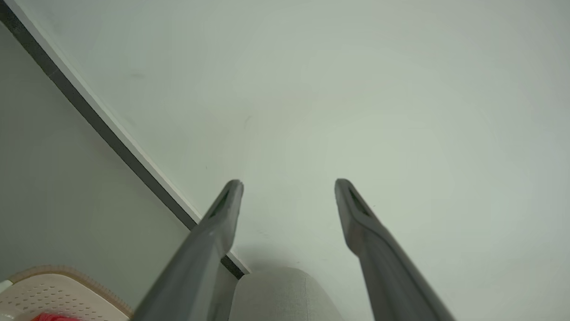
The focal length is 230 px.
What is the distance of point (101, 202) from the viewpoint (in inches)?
20.97

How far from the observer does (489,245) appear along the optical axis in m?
0.80

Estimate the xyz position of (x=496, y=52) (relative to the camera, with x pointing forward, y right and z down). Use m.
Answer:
(0.504, 0.483, -0.246)

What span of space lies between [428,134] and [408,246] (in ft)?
1.42

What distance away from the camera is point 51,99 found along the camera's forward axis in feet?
1.67

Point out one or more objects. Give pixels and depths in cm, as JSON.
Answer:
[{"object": "basket", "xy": [54, 292], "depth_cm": 30.1}]

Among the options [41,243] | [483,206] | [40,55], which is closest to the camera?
[41,243]

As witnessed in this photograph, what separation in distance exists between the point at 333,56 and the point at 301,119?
0.16m

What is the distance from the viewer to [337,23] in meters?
0.48

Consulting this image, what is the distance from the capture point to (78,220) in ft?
1.54

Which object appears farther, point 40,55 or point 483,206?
point 483,206

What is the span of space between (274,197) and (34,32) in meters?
0.70

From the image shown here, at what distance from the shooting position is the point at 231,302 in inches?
26.15

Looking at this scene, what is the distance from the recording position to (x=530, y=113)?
568 millimetres

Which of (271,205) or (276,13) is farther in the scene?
(271,205)

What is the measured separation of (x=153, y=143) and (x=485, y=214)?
106.0 centimetres

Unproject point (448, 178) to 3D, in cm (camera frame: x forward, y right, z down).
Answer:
(66.7, 48.6, 5.3)

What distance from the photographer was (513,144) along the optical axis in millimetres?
612
